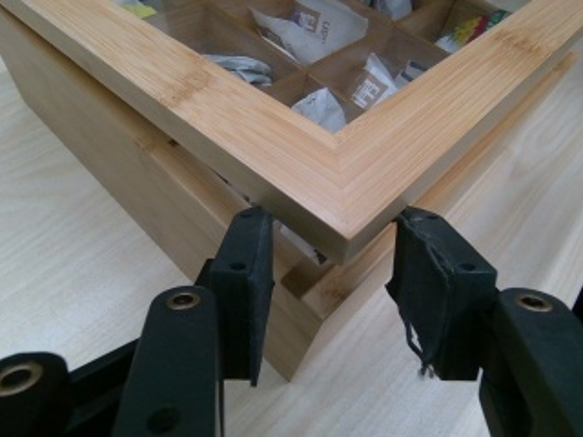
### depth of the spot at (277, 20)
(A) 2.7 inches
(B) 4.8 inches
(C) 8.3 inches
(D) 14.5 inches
C

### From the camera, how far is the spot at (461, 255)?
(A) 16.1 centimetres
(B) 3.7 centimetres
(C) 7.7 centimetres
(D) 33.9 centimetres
C

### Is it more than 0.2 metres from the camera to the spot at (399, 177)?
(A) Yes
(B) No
B

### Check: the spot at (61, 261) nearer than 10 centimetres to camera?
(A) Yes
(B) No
B

